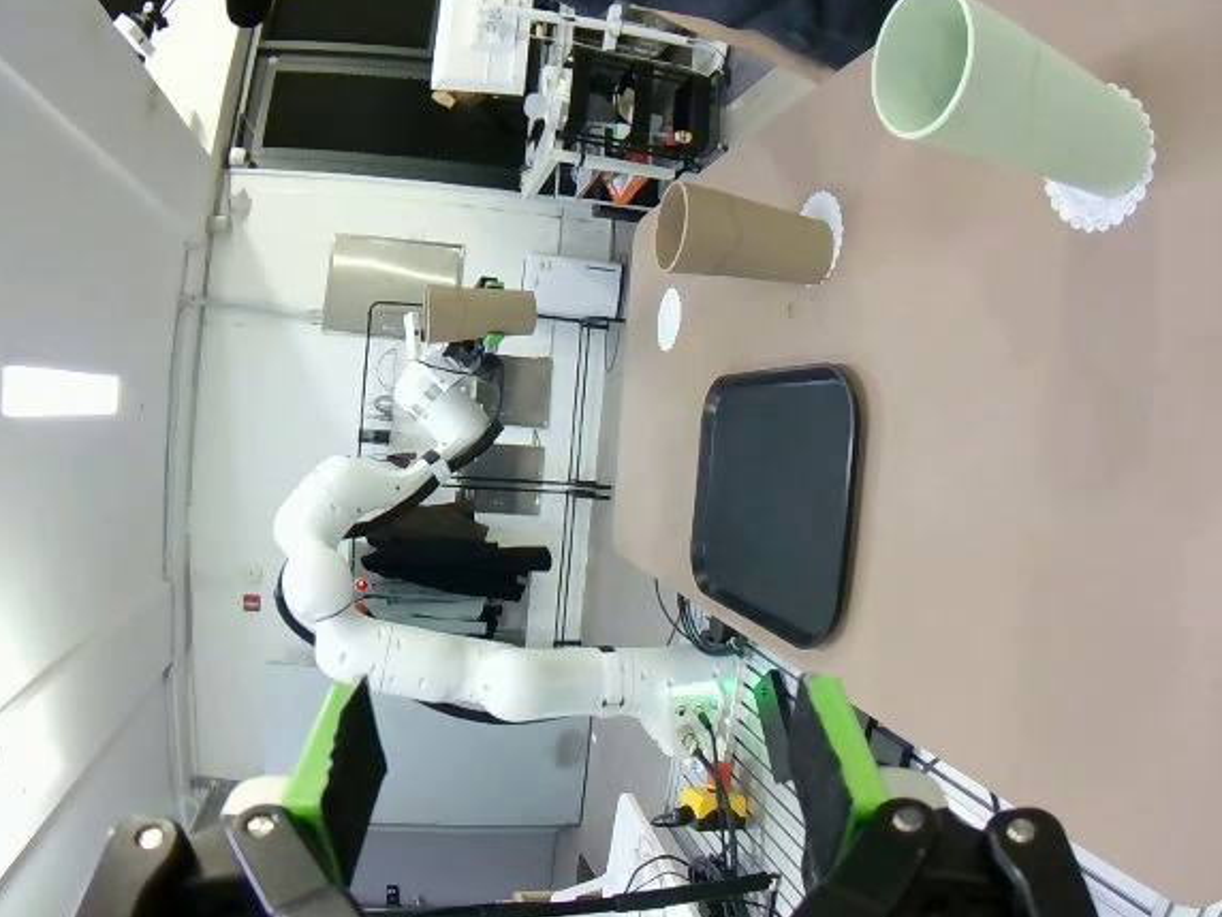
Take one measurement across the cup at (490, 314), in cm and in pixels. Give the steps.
True size: about 16.6 cm
Edges: (424, 314), (535, 314)
Apparent size = 535 - 424 = 111 px
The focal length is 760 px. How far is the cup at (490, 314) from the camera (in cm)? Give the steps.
Distance from the camera = focal length * true size / apparent size = 760 * 16.6 / 111 = 113.7 cm
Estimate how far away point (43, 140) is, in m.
2.230
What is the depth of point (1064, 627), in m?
0.384
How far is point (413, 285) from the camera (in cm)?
457.9
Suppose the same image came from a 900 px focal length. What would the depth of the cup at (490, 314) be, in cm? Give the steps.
Distance from the camera = focal length * true size / apparent size = 900 * 16.6 / 111 = 134.6 cm
